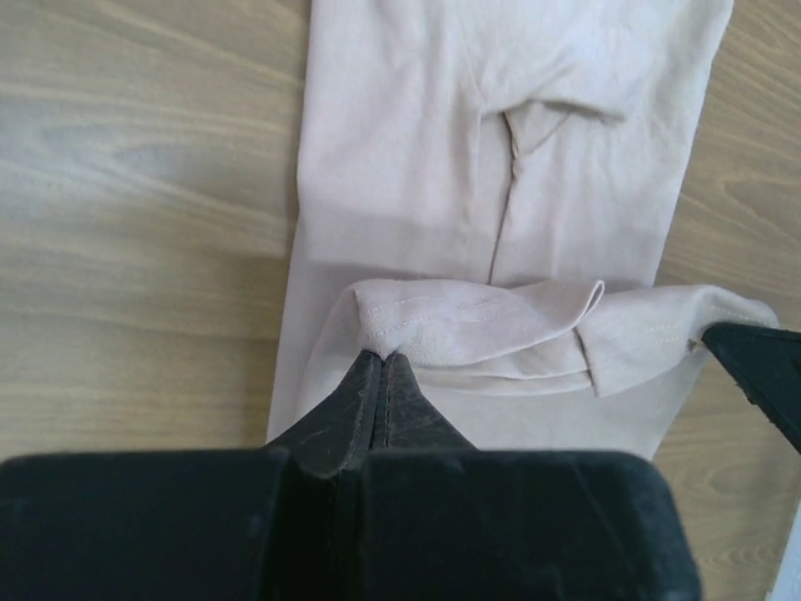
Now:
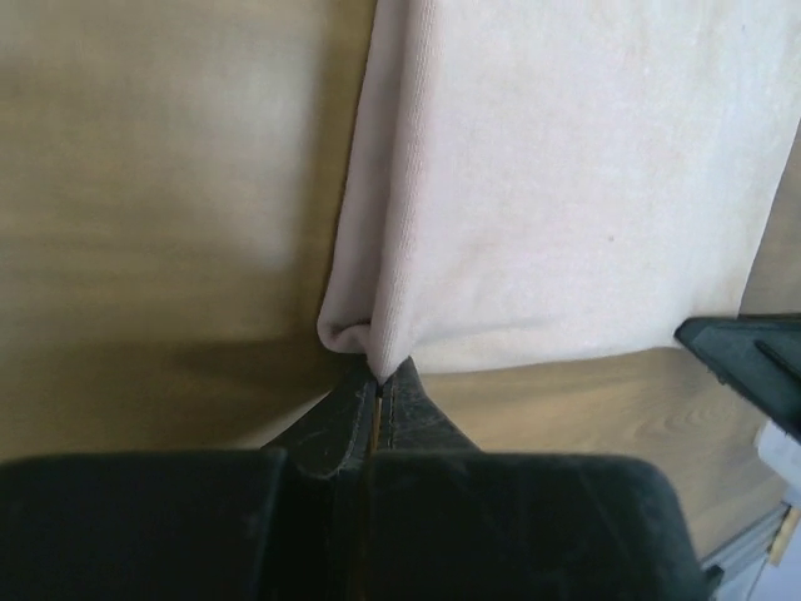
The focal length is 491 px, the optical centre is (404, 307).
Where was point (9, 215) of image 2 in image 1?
[96, 443]
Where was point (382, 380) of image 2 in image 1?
on the gripper
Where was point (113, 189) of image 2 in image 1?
[143, 428]
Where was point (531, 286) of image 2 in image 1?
hidden
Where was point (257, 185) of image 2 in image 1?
[217, 420]
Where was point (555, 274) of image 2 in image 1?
hidden
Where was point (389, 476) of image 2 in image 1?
on the gripper
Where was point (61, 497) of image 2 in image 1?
on the gripper
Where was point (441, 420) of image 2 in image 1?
on the gripper
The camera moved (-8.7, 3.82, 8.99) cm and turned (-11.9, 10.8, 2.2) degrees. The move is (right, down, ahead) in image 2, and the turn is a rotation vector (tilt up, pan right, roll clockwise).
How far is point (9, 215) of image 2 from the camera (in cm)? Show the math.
Same point in image 1: (96, 443)
Lens distortion: small
Corrected for the turn = (96, 443) rotated by (11.9, -10.8, -2.2) degrees = (-31, 364)
Parallax in y = 364 − 215 = 149 px
Pixels from centre = 364 − 307 = 57 px
Depth = (focal length × move down − pixels from centre × move ahead) ÷ parallax = (491 × 3.82 − 57 × 8.99) ÷ 149 = (1875.62 − 512.43) ÷ 149 = 1363.19 ÷ 149 = 9.1 cm
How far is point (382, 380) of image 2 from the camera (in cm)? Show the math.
Same point in image 1: it moves with the camera, so can't triangulate
Estimated depth ≈ 11.8 cm
